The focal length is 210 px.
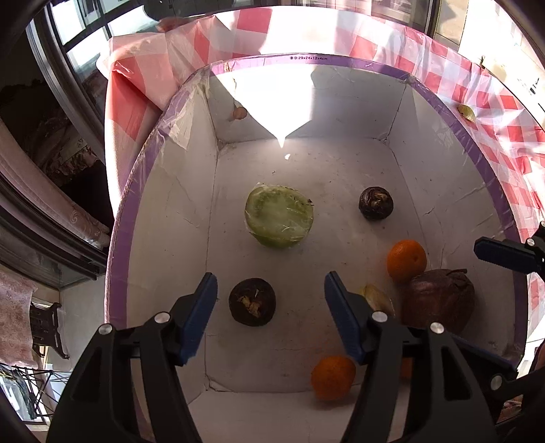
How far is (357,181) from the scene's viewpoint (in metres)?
0.23

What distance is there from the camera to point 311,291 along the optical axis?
0.600 ft

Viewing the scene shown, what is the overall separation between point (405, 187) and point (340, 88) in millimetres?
145

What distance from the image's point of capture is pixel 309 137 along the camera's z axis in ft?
0.87

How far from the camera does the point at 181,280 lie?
0.15 metres

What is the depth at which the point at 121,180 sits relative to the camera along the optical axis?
0.340 ft

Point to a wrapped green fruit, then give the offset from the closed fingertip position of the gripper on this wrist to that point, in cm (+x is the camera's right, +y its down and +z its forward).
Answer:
[279,215], offset (0.7, -4.3, 5.1)

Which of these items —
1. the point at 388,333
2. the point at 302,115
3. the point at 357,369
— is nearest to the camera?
the point at 388,333

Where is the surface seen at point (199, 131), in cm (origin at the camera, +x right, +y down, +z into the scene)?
(-7.3, -9.4, 18.9)

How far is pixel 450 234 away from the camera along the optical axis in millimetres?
154

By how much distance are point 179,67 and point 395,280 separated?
30.5 centimetres

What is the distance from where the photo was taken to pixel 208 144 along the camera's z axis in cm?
21.9

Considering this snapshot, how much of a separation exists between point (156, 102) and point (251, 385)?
9.81 inches

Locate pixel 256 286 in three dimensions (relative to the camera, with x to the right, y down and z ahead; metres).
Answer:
(-0.013, 0.052, 0.170)

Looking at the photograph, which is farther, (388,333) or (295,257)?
(295,257)

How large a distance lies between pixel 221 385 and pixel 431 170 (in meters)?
0.30

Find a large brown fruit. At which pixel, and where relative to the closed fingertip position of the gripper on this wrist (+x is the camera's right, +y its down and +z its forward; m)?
(439, 300), offset (0.125, 0.022, -0.018)

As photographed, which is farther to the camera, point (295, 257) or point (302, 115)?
point (302, 115)

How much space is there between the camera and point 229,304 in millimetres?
166
